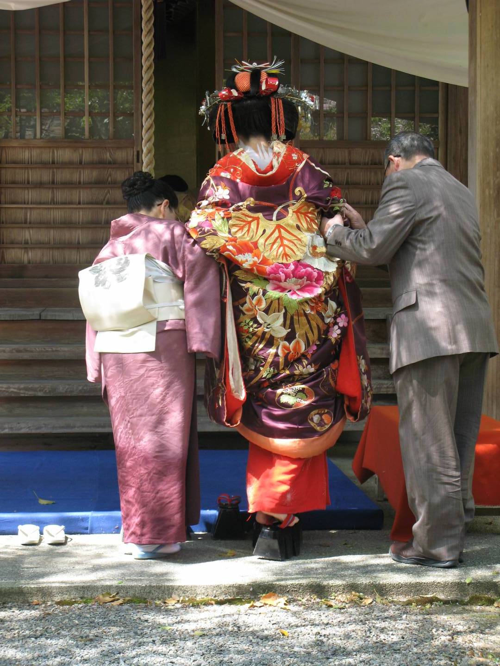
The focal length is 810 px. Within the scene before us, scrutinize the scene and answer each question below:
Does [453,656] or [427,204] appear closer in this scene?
[453,656]

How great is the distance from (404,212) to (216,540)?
1667 mm

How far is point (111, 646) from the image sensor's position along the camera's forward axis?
256 centimetres

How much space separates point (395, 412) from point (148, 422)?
51.0 inches

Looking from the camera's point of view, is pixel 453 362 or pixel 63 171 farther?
pixel 63 171

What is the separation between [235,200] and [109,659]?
6.01ft

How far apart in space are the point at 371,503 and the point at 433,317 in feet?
3.85

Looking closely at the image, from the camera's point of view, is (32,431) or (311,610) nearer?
(311,610)

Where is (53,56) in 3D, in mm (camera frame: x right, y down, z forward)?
(-1651, -2333, 6836)

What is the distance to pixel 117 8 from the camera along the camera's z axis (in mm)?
6852

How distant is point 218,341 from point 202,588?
980 mm

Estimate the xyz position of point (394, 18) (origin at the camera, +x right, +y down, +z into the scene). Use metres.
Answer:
(0.99, -2.16, 5.57)

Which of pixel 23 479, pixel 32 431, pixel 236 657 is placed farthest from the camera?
pixel 32 431

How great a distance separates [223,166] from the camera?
3.42m

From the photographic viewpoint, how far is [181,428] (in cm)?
339

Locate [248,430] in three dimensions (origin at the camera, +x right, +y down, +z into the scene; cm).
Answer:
(-1, 41, 342)

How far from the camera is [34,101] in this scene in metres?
6.86

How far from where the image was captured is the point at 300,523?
11.7ft

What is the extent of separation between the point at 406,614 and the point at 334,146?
4.81m

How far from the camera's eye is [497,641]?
8.58 feet

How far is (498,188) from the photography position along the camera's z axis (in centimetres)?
432

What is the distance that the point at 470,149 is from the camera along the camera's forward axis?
176 inches

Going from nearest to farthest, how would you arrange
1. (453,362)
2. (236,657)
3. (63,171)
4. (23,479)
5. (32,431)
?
(236,657), (453,362), (23,479), (32,431), (63,171)
